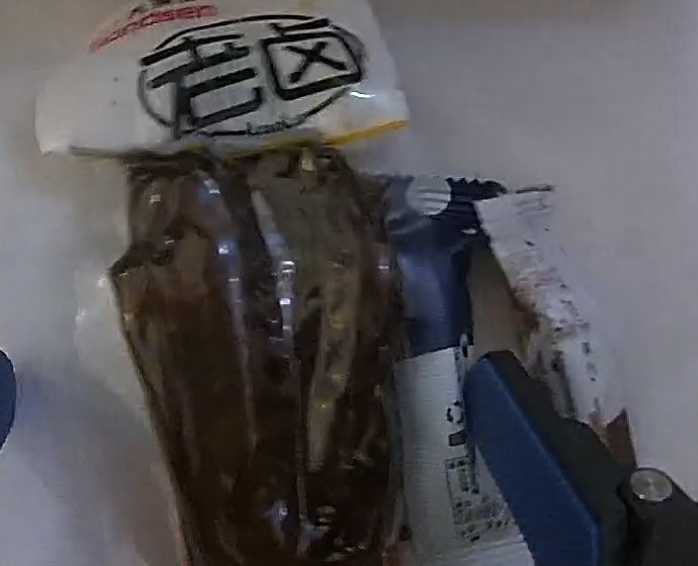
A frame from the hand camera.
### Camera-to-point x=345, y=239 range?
Approximately 10.2 cm

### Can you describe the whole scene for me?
A shiny dark brown package with a white top bearing bold black Chinese characters lies on a pale surface. Beside it are a dark blue and white packet and a narrow, mostly white wrapper with brown patches. Blue and black gripper parts show at the edges of the view.

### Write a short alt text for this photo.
Several packaged items, including a shiny brown sealed pack, lie on a pale surface near a blue and black gripper.

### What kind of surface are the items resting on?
They are on a plain, pale surface that looks white or light grey.

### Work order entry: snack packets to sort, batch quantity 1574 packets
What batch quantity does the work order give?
1574 packets

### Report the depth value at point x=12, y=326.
Approximately 10.9 cm

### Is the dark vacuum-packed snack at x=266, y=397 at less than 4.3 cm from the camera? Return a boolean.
False

